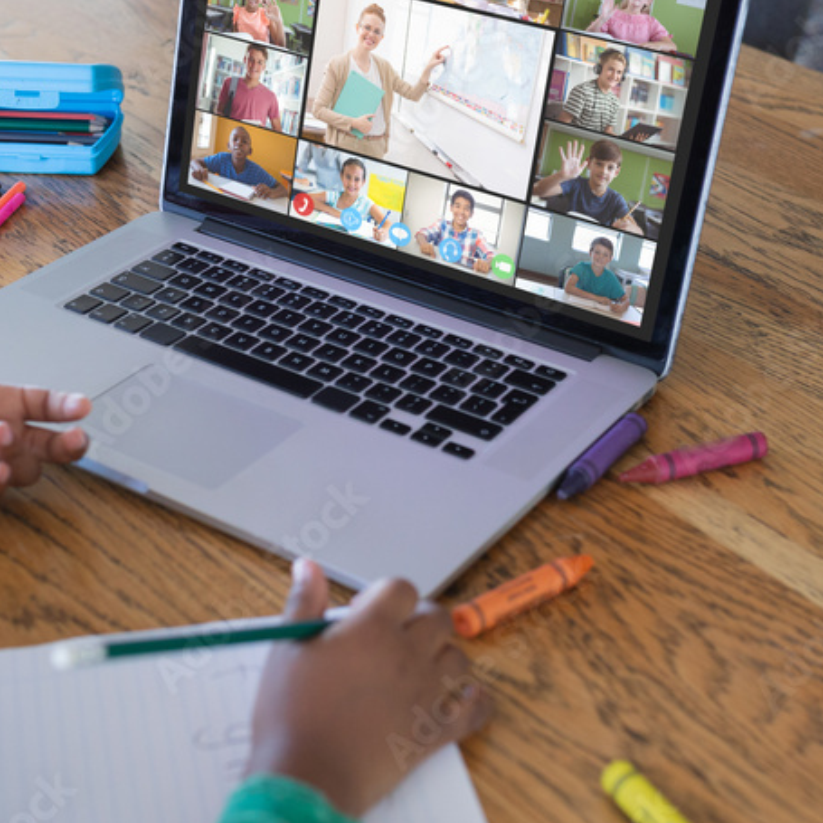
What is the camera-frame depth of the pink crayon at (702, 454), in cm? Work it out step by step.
Opposite edges: (618, 479), (767, 442)
Actual span across the view ≈ 9.1 cm
Span in the image = √((767 − 618)² + (479 − 442)²) = 154 px
Focal length ≈ 1350 px
Distance from the camera = focal length × actual span / span in the image = 1350 × 9.1 / 154 = 79.8 cm
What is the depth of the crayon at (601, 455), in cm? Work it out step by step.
Opposite edges: (557, 498), (642, 416)
Actual span across the view ≈ 6.9 cm
Span in the image = √((642 − 557)² + (498 − 416)²) = 118 px
Distance from the camera = focal length × actual span / span in the image = 1350 × 6.9 / 118 = 78.9 cm
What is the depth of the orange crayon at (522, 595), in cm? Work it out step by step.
Opposite edges: (454, 627), (593, 559)
Actual span across the view ≈ 7.9 cm
Span in the image = √((593 − 454)² + (627 − 559)²) = 155 px
Distance from the camera = focal length × actual span / span in the image = 1350 × 7.9 / 155 = 68.8 cm
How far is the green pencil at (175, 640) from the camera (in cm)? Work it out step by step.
Opposite edges: (48, 656), (336, 620)
Actual span across the view ≈ 12.6 cm
Span in the image = √((336 − 48)² + (656 − 620)²) = 290 px
Distance from the camera = focal length × actual span / span in the image = 1350 × 12.6 / 290 = 58.7 cm
